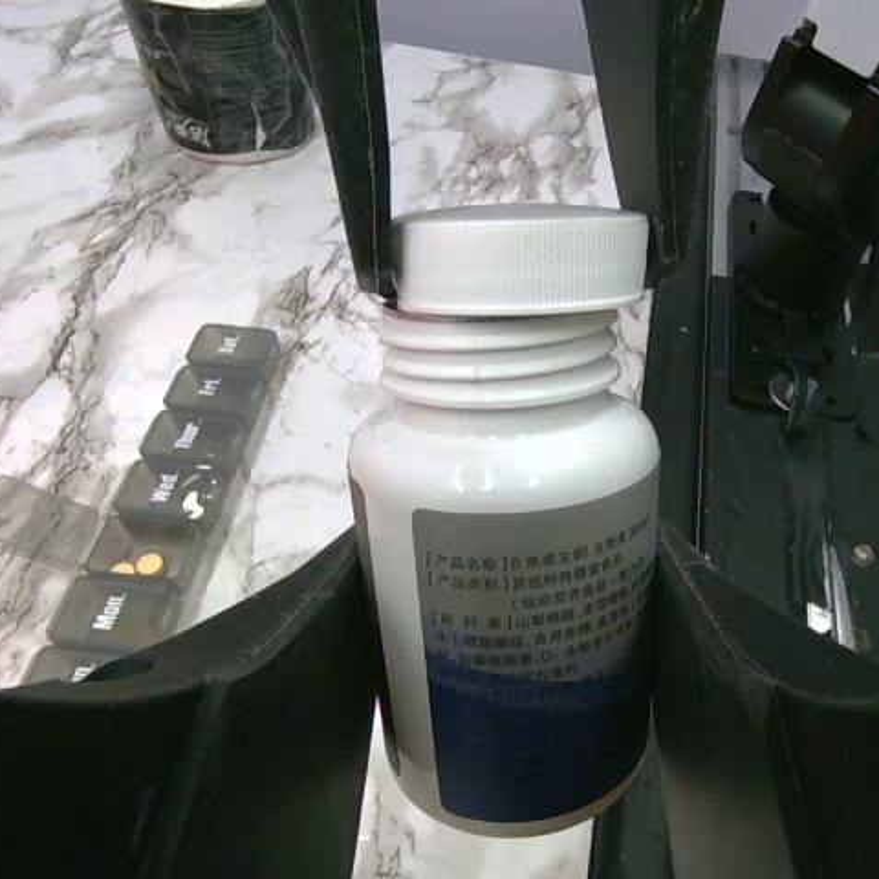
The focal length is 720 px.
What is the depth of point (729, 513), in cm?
35.3
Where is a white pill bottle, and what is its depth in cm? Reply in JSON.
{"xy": [504, 480], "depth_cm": 9.6}
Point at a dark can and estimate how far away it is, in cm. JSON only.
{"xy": [220, 68], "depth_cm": 43.0}
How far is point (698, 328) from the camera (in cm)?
43.1
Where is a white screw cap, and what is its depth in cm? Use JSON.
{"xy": [484, 260], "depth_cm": 9.0}
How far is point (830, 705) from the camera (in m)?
0.049
